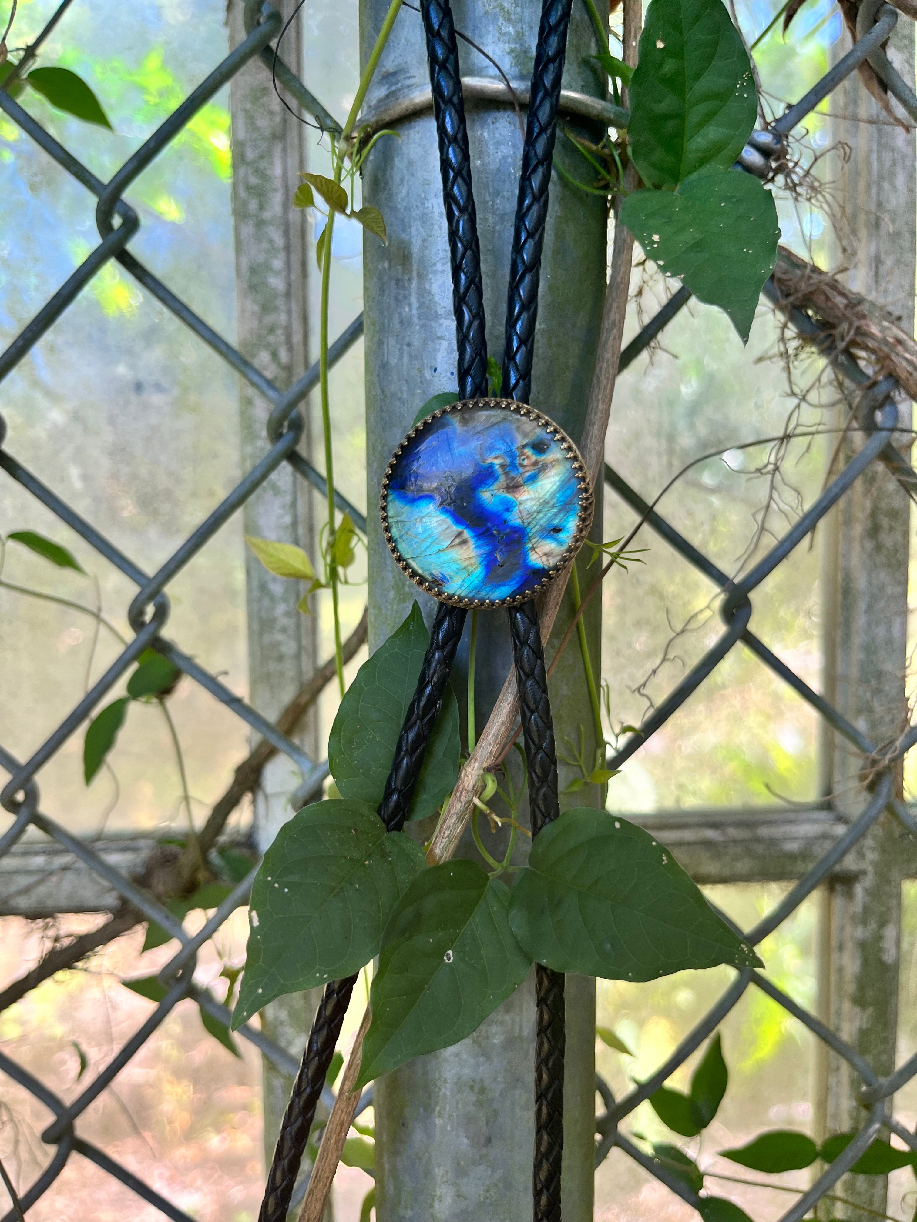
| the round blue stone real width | 0.043 meters |
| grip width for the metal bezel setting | 0.044 meters |
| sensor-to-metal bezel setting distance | 0.238 meters |
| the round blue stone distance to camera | 0.239 meters |
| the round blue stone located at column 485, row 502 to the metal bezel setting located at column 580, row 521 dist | 0.020 meters |
